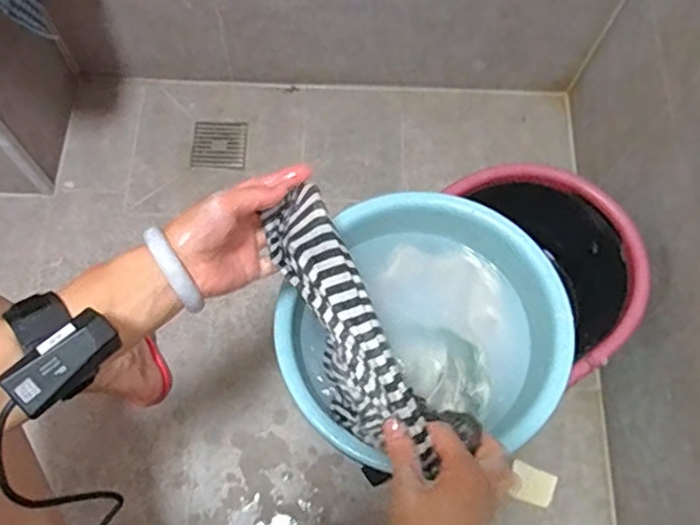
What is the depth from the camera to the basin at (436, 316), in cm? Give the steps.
Opposite edges: (273, 332), (576, 332)
Real size across the view ≈ 31.1 cm
Size in pixels = 576 - 273 = 303 px
Focal length ≈ 610 px
Distance = focal length × real size / size in pixels = 610 × 31.1 / 303 = 62.6 cm
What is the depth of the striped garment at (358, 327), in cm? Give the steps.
Opposite edges: (262, 213), (439, 472)
Real size across the view ≈ 26.4 cm
Size in pixels = √((439 - 262)² + (472 - 213)²) = 314 px
Distance = focal length × real size / size in pixels = 610 × 26.4 / 314 = 51.3 cm
